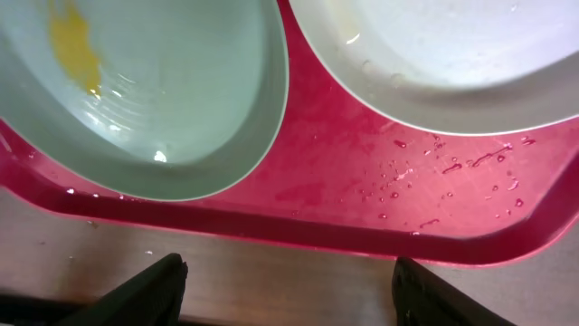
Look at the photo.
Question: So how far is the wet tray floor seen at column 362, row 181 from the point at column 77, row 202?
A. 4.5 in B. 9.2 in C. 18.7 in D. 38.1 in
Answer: B.

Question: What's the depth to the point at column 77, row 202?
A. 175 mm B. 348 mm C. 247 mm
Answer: C.

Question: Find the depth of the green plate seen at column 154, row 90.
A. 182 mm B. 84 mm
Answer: A.

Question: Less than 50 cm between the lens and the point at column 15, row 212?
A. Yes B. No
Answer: A.

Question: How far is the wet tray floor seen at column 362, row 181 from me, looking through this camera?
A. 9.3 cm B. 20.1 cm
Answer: B.

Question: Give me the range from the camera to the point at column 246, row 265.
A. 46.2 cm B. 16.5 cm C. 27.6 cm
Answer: C.

